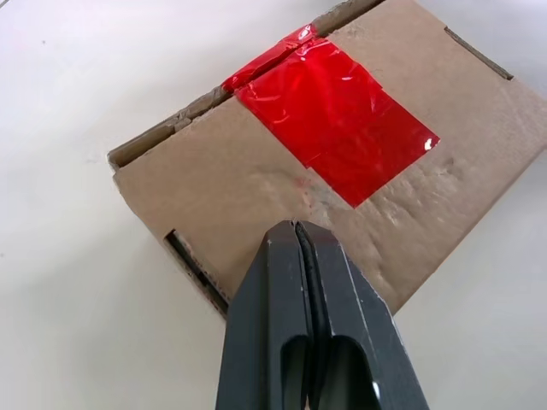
The physical length of the red tape at 318,100 comes to roughly 65mm.
Relative to the camera, the red tape at 318,100 sits at a depth of 120mm.
The range from the camera to the box is 107mm.
